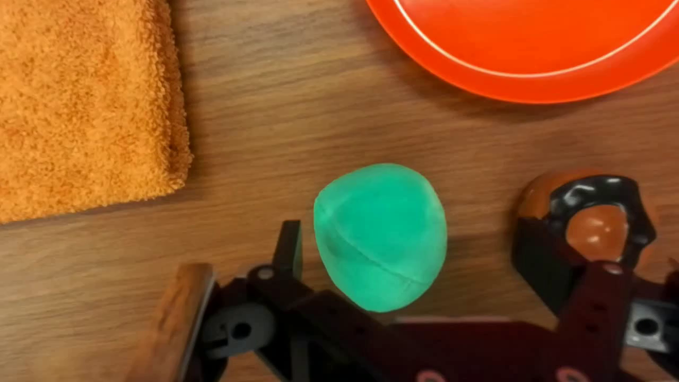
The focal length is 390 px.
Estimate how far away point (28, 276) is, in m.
0.249
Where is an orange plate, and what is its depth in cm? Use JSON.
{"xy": [524, 51], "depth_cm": 19.7}
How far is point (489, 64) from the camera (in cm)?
20.0
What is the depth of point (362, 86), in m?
0.211
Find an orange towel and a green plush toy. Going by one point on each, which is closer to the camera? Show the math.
Orange towel: pixel (95, 153), depth ≈ 20.2 cm
Green plush toy: pixel (378, 208), depth ≈ 17.0 cm
Compare the depths: 17.0 < 20.2
Closer: green plush toy
